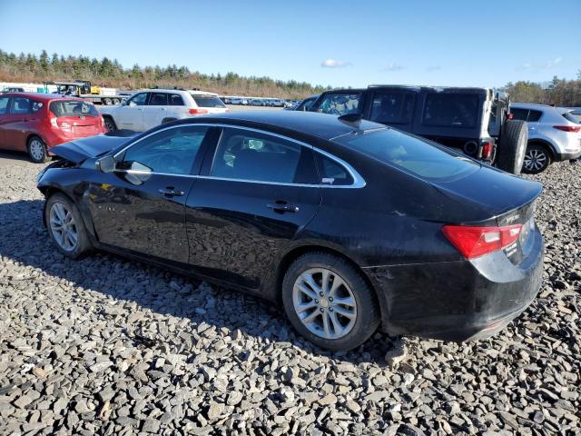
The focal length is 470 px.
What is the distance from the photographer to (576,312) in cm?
381

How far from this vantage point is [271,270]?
3.44 m

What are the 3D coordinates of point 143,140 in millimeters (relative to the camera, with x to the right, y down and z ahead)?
(-1371, -726, 4355)

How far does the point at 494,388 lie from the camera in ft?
9.61

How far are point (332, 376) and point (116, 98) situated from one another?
112 feet

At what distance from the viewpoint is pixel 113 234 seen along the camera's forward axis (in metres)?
4.46

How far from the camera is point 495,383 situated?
2.97 m

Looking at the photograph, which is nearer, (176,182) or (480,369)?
(480,369)

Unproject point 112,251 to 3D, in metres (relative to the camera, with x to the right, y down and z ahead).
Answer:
(-1.74, 0.32, 4.53)

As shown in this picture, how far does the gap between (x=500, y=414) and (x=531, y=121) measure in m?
10.8

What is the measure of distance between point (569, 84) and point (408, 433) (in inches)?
1878

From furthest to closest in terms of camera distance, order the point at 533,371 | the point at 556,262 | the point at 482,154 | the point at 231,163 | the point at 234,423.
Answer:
the point at 482,154 > the point at 556,262 > the point at 231,163 > the point at 533,371 > the point at 234,423

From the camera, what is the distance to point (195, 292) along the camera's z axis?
13.6 feet

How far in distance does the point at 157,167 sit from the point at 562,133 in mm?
10650

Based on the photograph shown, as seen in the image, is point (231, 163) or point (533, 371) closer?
point (533, 371)

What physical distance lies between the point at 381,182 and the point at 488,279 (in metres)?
0.88

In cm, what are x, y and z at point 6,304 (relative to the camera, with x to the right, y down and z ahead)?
(-239, 73, 392)

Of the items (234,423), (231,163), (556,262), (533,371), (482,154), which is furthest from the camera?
(482,154)

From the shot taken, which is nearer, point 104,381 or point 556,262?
point 104,381

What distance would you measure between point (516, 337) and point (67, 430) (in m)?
3.05

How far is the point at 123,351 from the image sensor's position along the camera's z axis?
3.26 m

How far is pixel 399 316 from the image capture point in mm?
2969

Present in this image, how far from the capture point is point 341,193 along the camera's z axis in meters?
3.14
